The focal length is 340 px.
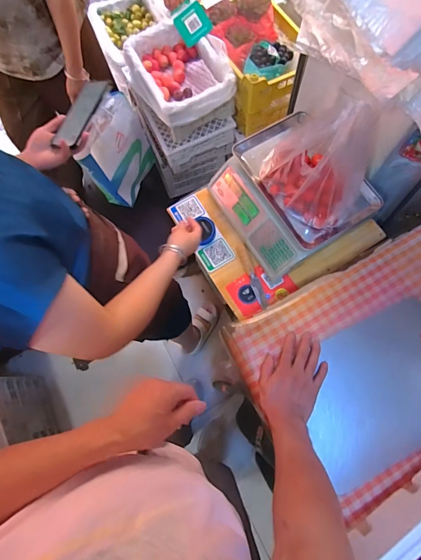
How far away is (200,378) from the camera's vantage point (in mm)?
1418

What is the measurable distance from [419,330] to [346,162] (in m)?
0.362

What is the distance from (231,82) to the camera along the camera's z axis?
1.123 metres

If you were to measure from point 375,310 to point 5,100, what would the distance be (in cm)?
125.3

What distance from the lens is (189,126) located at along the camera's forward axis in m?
1.220

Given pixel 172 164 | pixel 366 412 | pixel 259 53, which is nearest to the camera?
pixel 366 412

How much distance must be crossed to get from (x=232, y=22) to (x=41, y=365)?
1547mm

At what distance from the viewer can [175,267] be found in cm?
66.5

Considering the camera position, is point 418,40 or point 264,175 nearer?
point 418,40

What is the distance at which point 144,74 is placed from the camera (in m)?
1.160

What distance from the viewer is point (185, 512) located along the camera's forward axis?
407mm

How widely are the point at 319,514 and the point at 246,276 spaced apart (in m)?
0.571

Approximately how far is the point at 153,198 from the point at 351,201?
107.9 centimetres

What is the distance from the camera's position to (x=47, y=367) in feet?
4.848

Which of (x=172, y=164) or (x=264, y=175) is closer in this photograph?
(x=264, y=175)

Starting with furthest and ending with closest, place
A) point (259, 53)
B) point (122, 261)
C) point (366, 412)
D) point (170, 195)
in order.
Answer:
point (170, 195)
point (259, 53)
point (122, 261)
point (366, 412)

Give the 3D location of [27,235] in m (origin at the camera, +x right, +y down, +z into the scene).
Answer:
(-0.214, -0.054, 0.402)

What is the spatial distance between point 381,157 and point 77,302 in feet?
2.453

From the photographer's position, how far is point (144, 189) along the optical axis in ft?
5.228

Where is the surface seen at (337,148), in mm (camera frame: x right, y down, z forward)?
(235, -244, 614)

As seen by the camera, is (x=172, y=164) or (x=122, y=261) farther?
(x=172, y=164)

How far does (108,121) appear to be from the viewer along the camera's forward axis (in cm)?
118.7

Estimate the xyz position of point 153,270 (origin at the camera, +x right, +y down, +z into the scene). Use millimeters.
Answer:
(-105, -20, 638)
